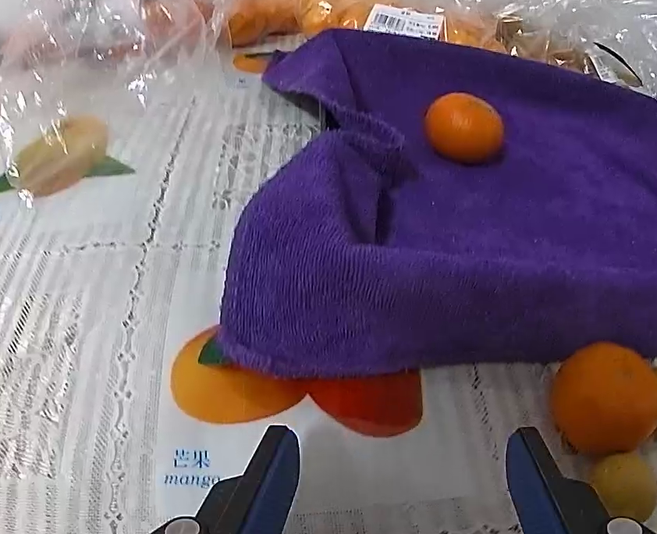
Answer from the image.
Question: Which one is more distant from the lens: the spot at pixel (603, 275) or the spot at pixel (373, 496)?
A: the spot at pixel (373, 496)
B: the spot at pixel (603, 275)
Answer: B

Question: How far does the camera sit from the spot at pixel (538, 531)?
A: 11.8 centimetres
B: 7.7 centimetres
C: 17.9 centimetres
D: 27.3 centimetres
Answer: B

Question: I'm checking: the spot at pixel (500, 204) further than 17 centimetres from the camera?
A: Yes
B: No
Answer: A

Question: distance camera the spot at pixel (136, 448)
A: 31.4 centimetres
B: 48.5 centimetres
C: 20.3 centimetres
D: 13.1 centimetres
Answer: D

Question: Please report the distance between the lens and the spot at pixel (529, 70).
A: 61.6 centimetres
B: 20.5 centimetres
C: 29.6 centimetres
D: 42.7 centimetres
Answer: C

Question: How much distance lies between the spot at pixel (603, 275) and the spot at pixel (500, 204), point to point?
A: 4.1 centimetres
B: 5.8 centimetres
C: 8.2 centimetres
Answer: C

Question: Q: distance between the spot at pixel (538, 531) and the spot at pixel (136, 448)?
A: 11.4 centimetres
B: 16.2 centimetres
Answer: A

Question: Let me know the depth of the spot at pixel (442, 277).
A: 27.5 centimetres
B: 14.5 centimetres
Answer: B

